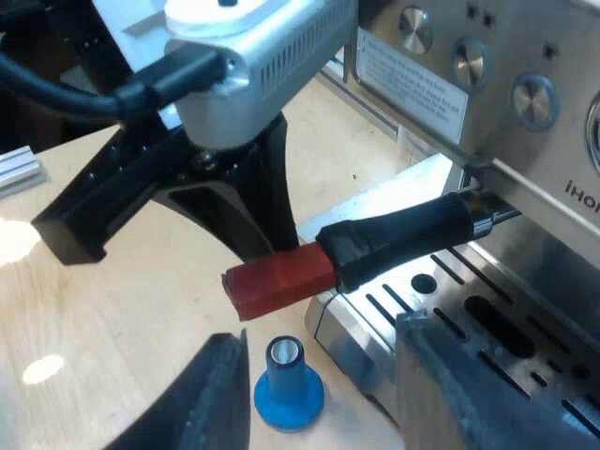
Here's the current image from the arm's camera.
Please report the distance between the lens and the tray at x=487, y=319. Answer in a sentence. From where the picture was taken, the tray at x=487, y=319 is about 39.9 cm away.
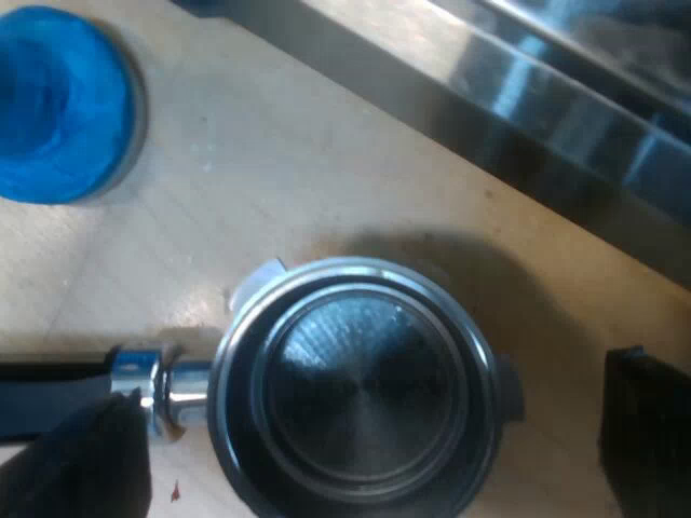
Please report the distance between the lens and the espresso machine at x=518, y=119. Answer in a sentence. From where the picture was taken, the espresso machine at x=518, y=119 is about 11.3 cm away.
